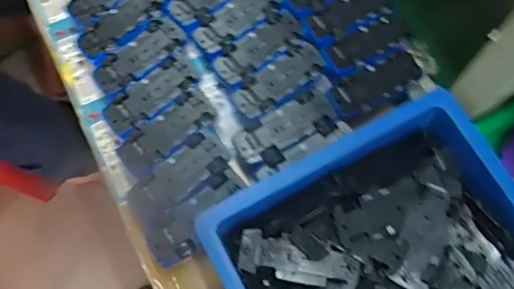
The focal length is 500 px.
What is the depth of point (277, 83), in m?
0.631
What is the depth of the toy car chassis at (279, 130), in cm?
61.2
